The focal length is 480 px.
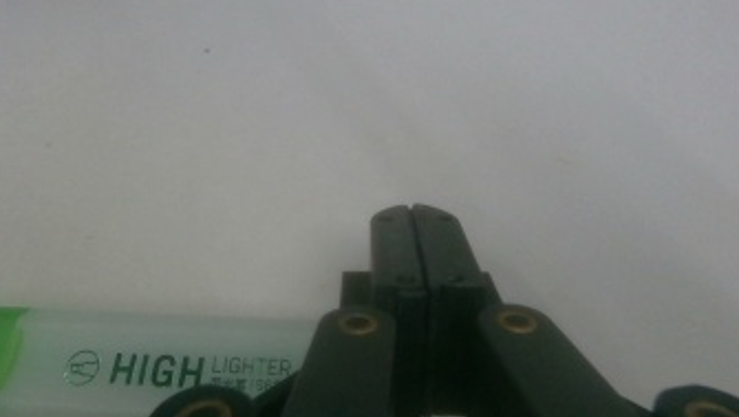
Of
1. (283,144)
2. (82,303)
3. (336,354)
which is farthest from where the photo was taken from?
(283,144)

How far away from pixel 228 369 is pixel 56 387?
0.114 ft

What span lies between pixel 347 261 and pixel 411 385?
0.169ft

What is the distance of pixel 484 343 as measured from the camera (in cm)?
6.8

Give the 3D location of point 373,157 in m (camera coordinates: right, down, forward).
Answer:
(0.001, -0.015, 0.142)

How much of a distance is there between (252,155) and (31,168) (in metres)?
0.064

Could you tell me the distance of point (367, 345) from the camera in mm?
66

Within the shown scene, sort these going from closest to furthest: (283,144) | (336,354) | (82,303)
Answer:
(336,354) → (82,303) → (283,144)

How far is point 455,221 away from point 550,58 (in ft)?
0.314

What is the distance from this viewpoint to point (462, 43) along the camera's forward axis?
6.49 inches

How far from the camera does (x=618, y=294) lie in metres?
0.123

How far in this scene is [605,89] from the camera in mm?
156

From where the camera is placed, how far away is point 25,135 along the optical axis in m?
0.144

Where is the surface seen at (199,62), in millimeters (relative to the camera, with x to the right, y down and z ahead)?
(-56, -48, 159)

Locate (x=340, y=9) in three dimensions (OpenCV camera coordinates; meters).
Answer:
(-0.010, -0.071, 0.172)

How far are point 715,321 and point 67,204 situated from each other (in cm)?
17.6

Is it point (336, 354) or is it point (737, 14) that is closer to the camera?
point (336, 354)

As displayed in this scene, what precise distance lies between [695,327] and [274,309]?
0.106 meters

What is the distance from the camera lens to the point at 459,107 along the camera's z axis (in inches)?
5.97

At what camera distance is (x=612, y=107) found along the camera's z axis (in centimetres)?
15.3

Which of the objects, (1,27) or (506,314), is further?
(1,27)

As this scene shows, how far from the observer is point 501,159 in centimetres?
14.2
